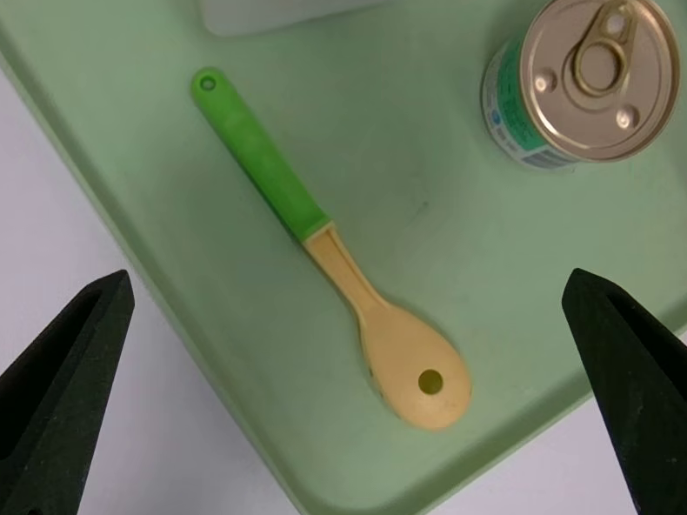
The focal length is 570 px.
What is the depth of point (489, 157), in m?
0.24
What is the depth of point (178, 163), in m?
0.23
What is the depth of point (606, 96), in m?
0.21
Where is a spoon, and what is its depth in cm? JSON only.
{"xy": [336, 257], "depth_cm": 22.5}
